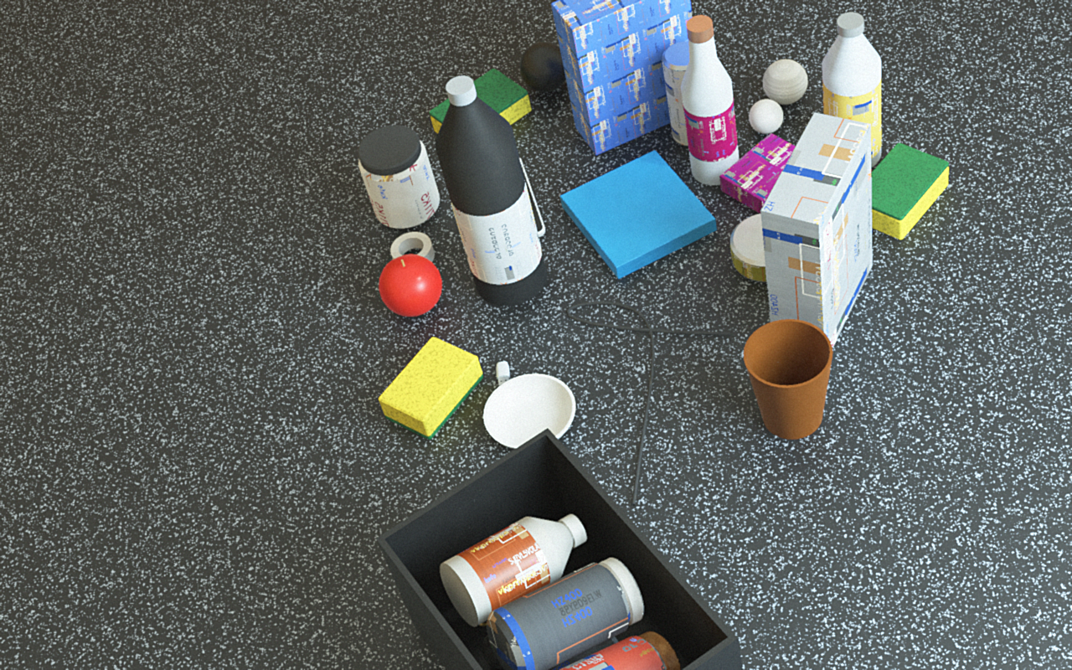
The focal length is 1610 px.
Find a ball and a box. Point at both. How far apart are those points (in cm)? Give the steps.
Ball: at (785, 81), depth: about 203.1 cm
Box: at (757, 172), depth: about 196.5 cm
Gap across the image: about 12.8 cm
Depth gap = 203.1 - 196.5 = 6.6 cm
Straight-line distance = sqrt(gap across the image^2 + depth gap^2) = sqrt(12.8^2 + 6.6^2) = 14.4 cm
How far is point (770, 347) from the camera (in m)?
1.724
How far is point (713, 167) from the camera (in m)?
1.977
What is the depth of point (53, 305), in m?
2.059
